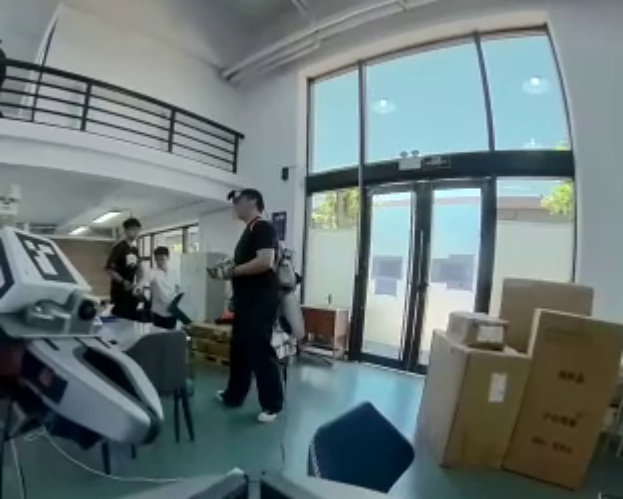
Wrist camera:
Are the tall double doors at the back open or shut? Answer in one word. Shut
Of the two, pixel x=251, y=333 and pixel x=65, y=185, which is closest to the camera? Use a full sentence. For pixel x=251, y=333 versus pixel x=65, y=185, closer to the camera is pixel x=251, y=333.
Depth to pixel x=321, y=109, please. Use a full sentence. Pixel x=321, y=109 appears at a camera distance of 4.93m.
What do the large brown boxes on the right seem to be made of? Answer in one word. Cardboard
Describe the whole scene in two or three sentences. This is a bright, high-ceilinged indoor space with a green floor, tall windows and a railed upper level on the left. A person in dark clothes and a cap stands near the middle, with other people further back on the left. Some boxes are stacked on the right, and part of a white and grey machine shows at the left edge.
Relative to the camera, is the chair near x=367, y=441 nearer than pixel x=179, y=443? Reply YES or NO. YES
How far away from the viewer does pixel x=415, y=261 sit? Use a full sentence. Pixel x=415, y=261 appears at a camera distance of 3.95m.
